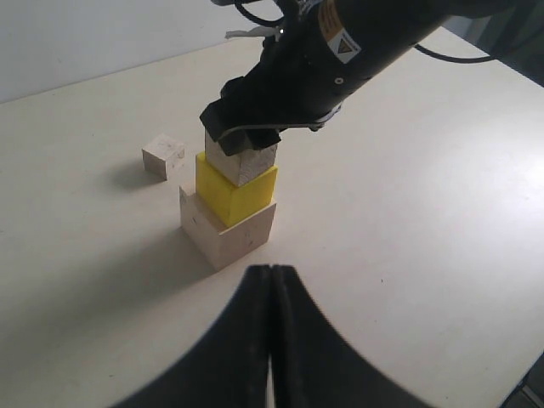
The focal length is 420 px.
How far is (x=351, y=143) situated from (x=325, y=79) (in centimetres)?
38.9

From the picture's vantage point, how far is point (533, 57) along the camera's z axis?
6.270 feet

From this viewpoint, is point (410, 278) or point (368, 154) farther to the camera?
point (368, 154)

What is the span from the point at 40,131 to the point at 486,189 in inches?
25.91

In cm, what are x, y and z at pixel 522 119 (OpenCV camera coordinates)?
(45.5, -11.9, 76.5)

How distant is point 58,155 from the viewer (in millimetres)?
576

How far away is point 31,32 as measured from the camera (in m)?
0.588

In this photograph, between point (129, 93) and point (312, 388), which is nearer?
point (312, 388)

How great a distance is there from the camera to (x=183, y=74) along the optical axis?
2.402 ft

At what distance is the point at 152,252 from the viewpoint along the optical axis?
0.496 metres

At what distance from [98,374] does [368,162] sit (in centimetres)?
45.0

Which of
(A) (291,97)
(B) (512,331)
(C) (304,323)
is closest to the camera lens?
(C) (304,323)

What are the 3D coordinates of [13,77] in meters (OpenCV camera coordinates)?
(-0.374, -0.156, 0.614)

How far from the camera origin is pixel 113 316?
0.440 metres

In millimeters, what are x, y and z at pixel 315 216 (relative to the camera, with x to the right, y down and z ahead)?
(61, 42, 561)

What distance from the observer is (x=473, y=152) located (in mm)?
688

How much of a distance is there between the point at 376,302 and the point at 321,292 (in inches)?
2.56

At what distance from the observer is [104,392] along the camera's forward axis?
39.3 centimetres

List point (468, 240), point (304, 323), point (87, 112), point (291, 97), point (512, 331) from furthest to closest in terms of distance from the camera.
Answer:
point (87, 112) → point (468, 240) → point (512, 331) → point (291, 97) → point (304, 323)

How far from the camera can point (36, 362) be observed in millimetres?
403

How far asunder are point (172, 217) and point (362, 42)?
0.351m

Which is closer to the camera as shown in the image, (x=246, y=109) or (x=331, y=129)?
(x=246, y=109)

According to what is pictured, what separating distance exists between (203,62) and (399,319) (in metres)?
0.542
